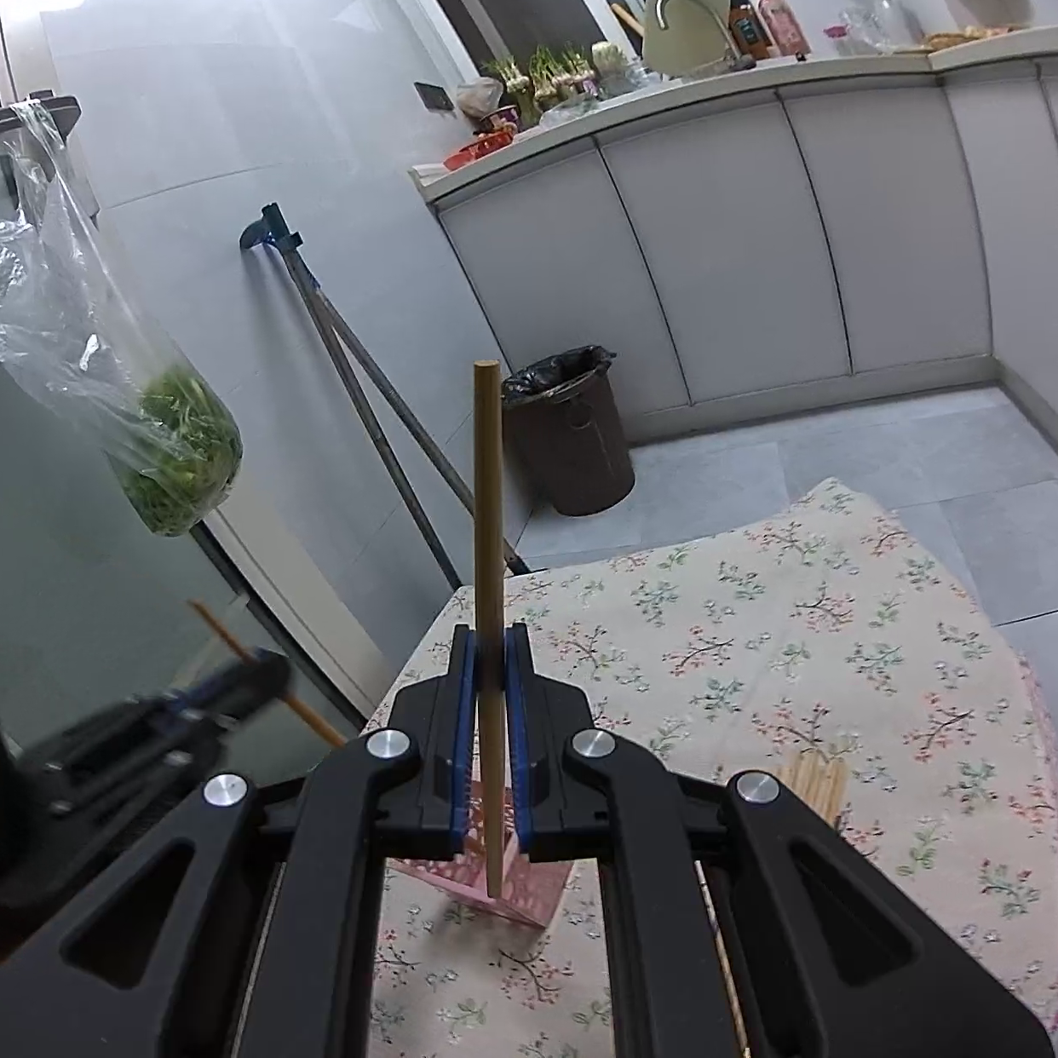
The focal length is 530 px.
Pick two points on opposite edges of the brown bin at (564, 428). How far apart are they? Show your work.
True span ≈ 36.5 cm
Opposite edges: (553, 356), (579, 514)
Span in the image = sqrt((579 - 553)^2 + (514 - 356)^2) = 160 px
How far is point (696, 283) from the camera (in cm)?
97.9
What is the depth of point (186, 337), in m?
0.54
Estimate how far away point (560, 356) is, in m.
1.15
